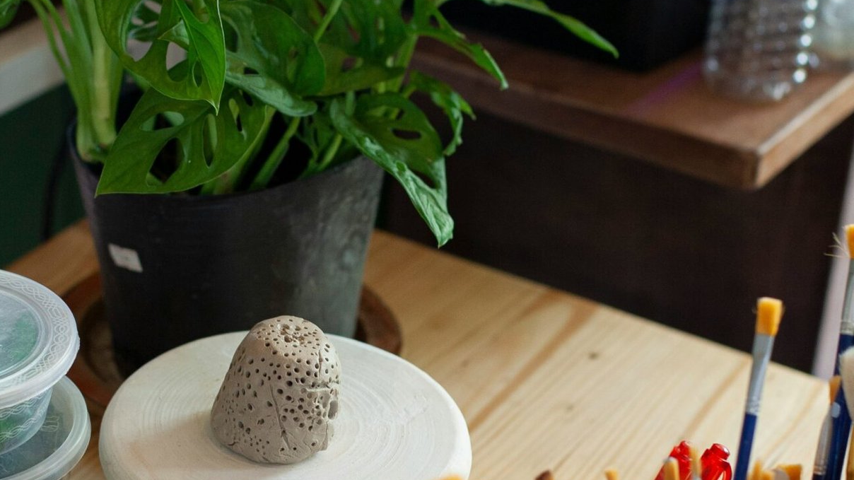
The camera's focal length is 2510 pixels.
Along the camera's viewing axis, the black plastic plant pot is 1.26 m out.
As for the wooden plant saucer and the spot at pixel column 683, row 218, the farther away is the spot at pixel column 683, row 218.
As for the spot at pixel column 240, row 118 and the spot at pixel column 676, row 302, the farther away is the spot at pixel column 676, row 302.
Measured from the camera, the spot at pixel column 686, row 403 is 1.36 m away.
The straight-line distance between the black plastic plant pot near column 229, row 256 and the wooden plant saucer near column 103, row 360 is 0.14 m.
